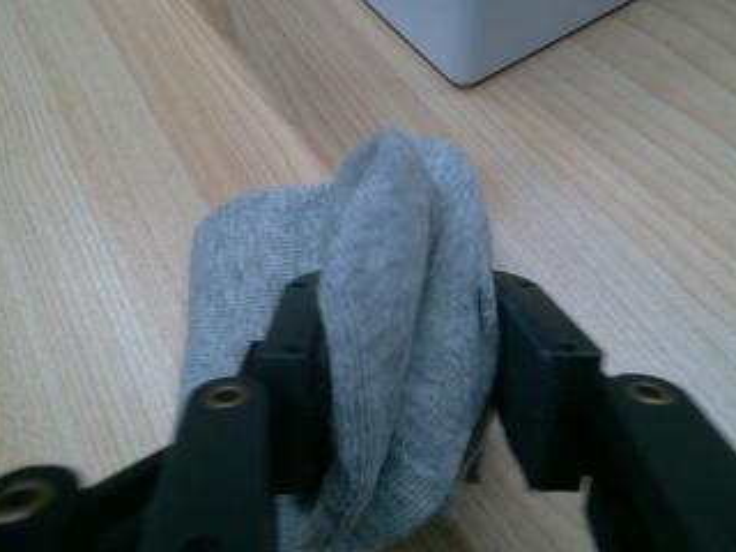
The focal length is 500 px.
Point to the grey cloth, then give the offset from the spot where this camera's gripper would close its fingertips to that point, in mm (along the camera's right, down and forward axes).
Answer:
(385, 300), offset (-5, -3, -34)

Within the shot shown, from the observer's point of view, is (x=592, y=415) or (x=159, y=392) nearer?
(x=592, y=415)

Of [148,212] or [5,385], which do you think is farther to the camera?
[148,212]

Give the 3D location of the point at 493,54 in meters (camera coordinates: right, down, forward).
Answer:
(0.038, -0.068, 0.152)

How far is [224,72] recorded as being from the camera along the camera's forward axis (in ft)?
0.577

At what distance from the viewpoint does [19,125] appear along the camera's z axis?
0.174 meters

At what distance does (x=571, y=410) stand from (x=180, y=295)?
10.7 cm

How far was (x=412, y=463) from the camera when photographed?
8.0 cm

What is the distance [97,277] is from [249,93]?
0.256 feet

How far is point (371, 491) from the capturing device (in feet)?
0.249

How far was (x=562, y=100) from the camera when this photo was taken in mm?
157

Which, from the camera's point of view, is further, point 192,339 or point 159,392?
point 159,392

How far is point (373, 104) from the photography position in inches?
6.42

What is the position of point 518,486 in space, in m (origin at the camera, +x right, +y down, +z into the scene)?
(0.033, 0.047, 0.111)

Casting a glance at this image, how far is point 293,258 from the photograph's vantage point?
0.112m

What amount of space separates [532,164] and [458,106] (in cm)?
3.1

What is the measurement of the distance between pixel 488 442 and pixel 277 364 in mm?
61

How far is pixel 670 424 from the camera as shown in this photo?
0.196ft
